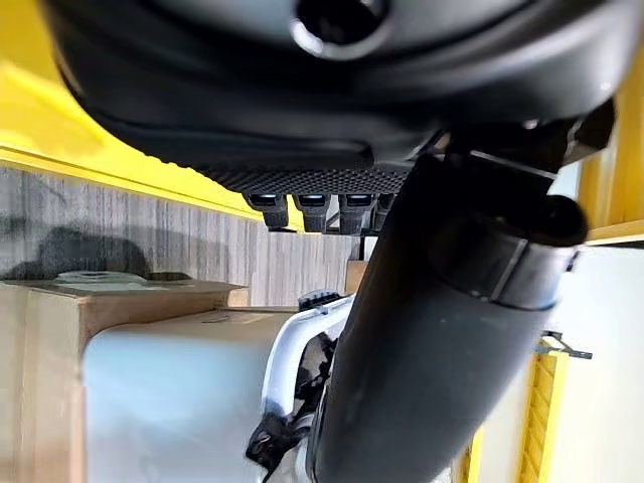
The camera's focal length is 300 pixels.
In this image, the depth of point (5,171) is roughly 441 millimeters.
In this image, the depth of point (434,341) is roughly 69 millimeters.
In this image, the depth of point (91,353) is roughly 414 millimeters.
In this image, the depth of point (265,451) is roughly 233 millimeters.
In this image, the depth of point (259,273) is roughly 1094 millimeters.
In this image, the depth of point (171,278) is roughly 753 millimeters.
